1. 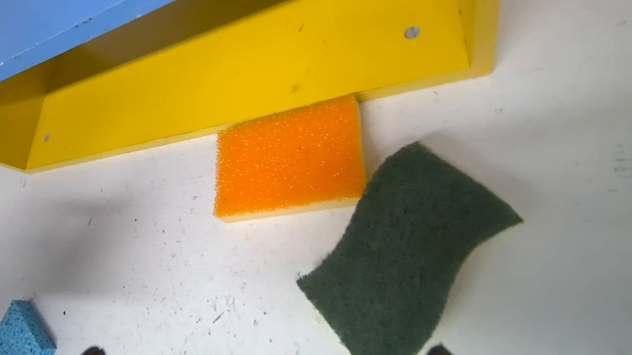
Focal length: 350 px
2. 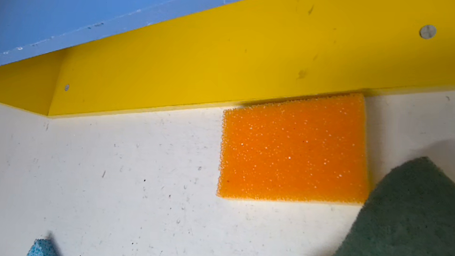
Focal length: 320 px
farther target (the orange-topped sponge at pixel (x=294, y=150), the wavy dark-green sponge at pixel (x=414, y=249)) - the orange-topped sponge
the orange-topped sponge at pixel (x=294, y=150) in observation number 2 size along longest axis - 0.113 metres
